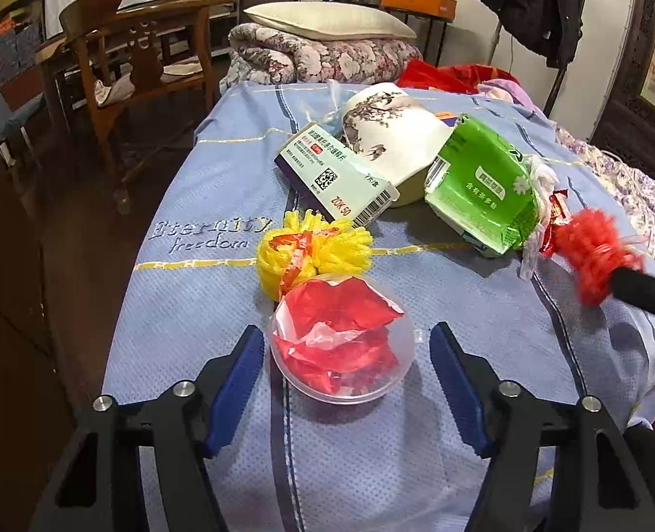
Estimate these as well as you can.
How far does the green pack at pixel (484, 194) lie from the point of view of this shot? 16.2 centimetres.
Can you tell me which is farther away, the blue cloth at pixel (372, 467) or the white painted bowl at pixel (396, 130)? The white painted bowl.
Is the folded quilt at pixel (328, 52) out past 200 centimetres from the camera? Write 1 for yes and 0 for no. 0
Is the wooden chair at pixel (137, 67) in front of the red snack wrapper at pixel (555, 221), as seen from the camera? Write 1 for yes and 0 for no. 0
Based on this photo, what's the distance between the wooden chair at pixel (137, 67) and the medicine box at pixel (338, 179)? 86.4 centimetres.
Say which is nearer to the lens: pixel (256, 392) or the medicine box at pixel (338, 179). Pixel (256, 392).
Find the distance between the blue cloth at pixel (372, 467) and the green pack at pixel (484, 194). 16.0 centimetres.
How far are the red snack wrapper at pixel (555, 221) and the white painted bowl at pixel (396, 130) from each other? 13.8 centimetres.
